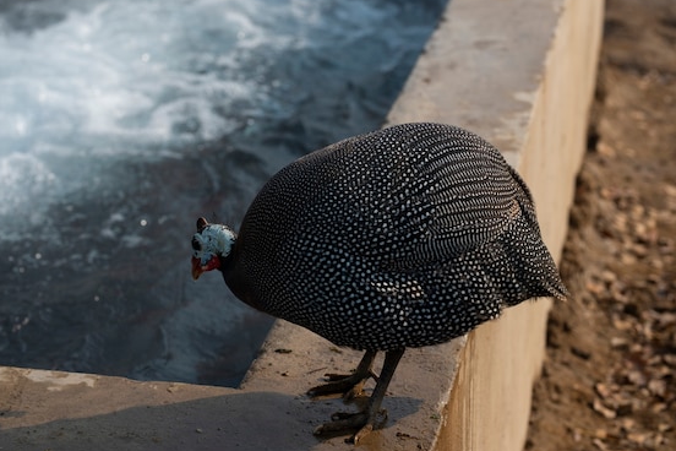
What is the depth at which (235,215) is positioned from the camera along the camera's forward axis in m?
5.47

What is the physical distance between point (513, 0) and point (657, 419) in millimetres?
2308

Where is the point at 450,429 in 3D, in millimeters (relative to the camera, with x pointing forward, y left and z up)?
(3137, -309, -562)

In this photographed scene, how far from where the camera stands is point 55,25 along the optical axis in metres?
7.61

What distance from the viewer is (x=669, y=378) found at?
5.15m

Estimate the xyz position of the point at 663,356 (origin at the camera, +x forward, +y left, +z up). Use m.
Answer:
(5.33, -1.52, -0.61)

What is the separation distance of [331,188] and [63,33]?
502 centimetres

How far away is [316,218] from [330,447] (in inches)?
23.7

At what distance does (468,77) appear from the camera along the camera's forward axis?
16.3 ft

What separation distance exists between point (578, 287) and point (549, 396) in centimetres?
87

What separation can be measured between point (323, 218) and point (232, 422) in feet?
2.02

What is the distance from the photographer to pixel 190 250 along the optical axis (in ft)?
16.9

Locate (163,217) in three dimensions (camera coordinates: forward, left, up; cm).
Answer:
(545, 84, 4)

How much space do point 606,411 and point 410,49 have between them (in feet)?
10.9

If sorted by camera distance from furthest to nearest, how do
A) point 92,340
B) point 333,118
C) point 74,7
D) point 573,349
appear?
1. point 74,7
2. point 333,118
3. point 573,349
4. point 92,340

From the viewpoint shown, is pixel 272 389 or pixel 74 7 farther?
pixel 74 7

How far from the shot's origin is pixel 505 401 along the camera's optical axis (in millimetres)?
4085

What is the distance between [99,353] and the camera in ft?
14.7

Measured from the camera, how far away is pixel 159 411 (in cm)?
307

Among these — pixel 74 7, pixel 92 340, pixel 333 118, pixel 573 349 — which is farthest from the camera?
pixel 74 7

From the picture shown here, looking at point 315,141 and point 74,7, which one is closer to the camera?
point 315,141

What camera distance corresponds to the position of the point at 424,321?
2.88 metres

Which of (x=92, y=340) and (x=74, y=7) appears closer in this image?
(x=92, y=340)
